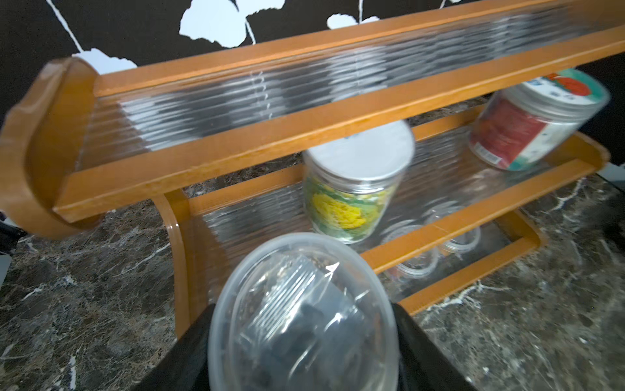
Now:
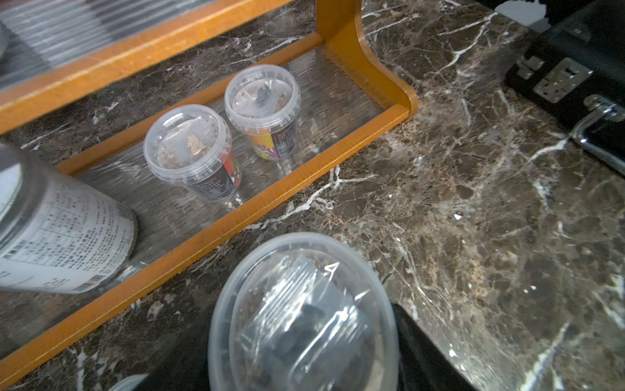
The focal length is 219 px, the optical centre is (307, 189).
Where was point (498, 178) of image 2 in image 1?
[612, 316]
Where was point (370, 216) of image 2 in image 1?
[511, 322]
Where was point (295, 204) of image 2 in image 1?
[450, 297]
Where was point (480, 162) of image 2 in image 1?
[595, 298]
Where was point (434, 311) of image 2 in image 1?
out of view
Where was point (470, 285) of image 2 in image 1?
out of view
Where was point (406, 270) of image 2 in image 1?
[547, 374]
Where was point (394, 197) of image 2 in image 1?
[527, 311]
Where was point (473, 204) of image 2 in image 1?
[594, 333]
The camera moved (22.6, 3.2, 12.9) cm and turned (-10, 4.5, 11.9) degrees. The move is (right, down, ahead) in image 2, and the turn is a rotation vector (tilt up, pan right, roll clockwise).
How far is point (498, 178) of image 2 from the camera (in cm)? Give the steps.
Same point in image 1: (612, 316)
Lens distortion: small, but non-square pixels can throw off triangulation
Depth by eye ≈ 24.0 cm
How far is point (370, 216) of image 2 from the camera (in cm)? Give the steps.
Same point in image 1: (511, 322)
Lens distortion: small, but non-square pixels can throw off triangulation
Depth by eye ≈ 23.0 cm
